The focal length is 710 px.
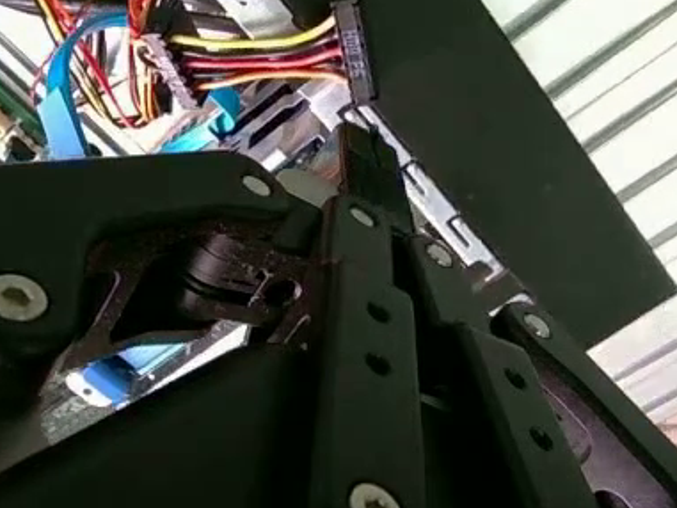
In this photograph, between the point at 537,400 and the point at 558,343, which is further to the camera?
the point at 558,343

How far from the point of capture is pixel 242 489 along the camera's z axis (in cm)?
7.1

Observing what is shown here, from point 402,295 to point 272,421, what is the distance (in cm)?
3.1

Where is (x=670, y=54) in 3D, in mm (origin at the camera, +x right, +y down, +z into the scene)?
(170, -103, 361)

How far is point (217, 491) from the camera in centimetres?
6.9

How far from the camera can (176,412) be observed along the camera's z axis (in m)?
0.075

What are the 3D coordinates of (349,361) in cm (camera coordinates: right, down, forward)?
(0.1, 1.3, 8.3)

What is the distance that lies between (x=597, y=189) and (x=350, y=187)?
8.9cm

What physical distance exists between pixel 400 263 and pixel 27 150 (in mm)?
268

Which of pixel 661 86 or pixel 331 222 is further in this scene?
pixel 661 86

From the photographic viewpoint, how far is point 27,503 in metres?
0.058

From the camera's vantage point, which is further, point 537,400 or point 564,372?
point 564,372

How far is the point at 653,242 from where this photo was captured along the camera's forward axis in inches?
16.63

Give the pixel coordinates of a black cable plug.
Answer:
[354,48]

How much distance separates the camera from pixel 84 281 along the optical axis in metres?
0.079

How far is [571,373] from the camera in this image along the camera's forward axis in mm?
117

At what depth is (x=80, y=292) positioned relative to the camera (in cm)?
7.7

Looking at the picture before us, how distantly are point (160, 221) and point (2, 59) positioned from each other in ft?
0.929
